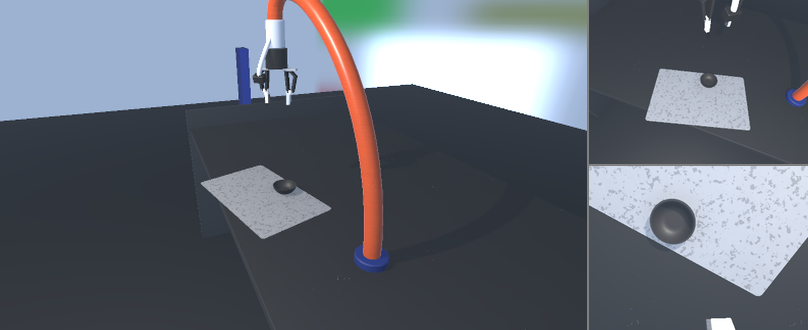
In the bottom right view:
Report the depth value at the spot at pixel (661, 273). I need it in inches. 17.2 inches
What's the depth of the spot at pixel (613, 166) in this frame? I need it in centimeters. 36.9 centimeters
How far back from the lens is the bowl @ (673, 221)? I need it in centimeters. 39.6 centimeters
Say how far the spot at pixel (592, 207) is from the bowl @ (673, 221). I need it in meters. 0.159 meters
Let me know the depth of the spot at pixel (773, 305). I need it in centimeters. 46.1 centimeters
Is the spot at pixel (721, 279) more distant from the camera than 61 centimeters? No
